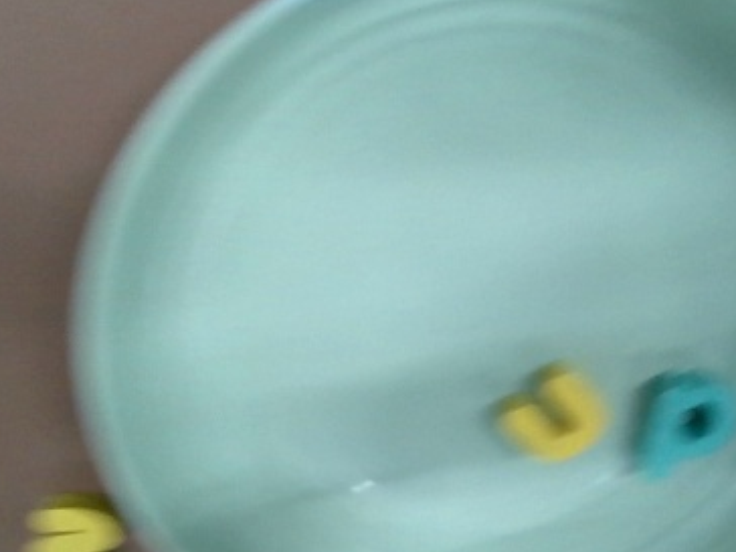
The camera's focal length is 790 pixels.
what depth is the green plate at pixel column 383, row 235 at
0.195 metres.
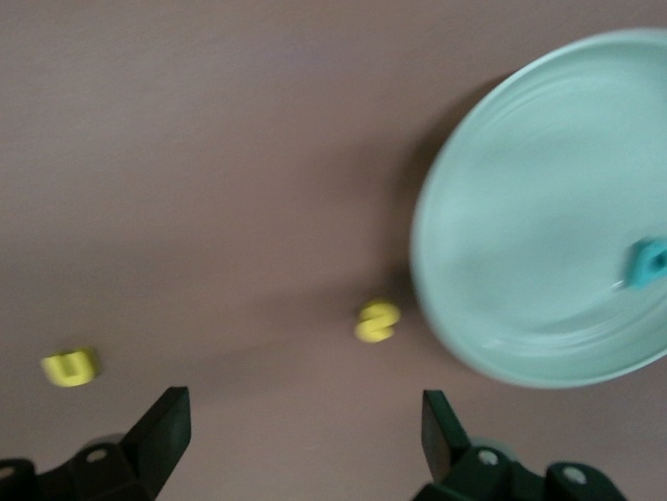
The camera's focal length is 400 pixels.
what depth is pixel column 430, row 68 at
0.212 metres.
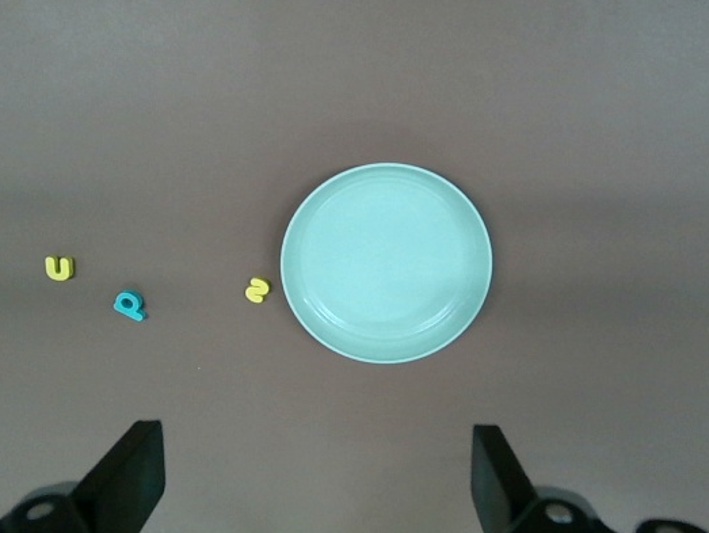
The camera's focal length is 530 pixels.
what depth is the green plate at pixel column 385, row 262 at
0.513 metres.
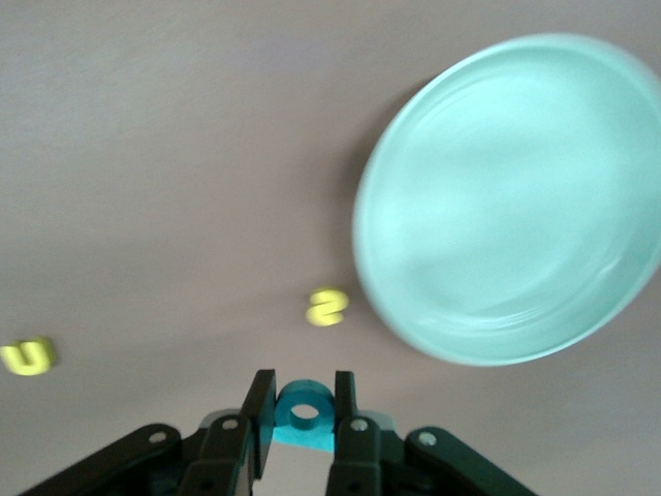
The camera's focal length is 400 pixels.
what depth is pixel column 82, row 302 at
0.257 metres.
